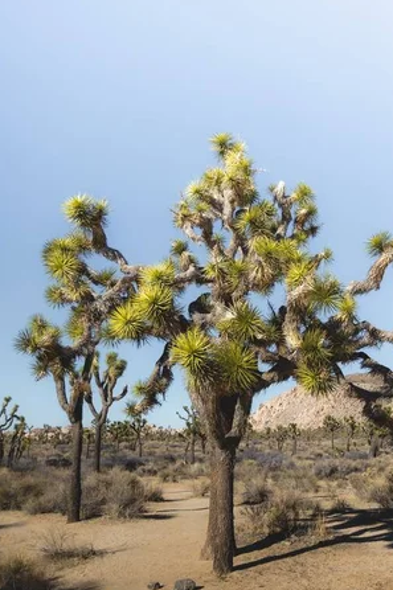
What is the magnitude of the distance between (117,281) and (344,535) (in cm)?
701

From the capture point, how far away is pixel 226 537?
903cm

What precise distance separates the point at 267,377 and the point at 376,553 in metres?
4.02

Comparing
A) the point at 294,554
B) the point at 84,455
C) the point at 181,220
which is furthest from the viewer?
the point at 84,455

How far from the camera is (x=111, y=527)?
42.7ft

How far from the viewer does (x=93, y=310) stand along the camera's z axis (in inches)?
412

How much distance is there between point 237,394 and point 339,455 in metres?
29.1

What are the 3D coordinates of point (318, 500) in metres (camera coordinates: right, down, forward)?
(3.57, 6.04, 16.28)

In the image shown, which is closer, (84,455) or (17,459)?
(17,459)

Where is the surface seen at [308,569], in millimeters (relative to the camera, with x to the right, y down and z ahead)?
(1845, 4507, 9073)

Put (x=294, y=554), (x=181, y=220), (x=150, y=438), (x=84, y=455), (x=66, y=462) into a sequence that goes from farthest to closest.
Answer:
(x=150, y=438) > (x=84, y=455) > (x=66, y=462) > (x=181, y=220) > (x=294, y=554)

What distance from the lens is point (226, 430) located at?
32.1 feet

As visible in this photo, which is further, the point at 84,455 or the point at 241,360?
the point at 84,455

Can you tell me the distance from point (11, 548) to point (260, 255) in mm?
7370

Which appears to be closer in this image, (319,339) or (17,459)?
(319,339)

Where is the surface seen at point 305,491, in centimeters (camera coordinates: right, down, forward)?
(365, 662, 1873)

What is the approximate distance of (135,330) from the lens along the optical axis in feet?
29.2

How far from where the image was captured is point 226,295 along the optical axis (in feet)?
34.0

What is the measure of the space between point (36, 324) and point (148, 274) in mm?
4698

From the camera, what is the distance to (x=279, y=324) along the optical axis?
10.1 metres

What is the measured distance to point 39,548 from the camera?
10746 millimetres

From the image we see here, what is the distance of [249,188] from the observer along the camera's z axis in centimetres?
1126

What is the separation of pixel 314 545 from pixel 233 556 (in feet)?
6.63
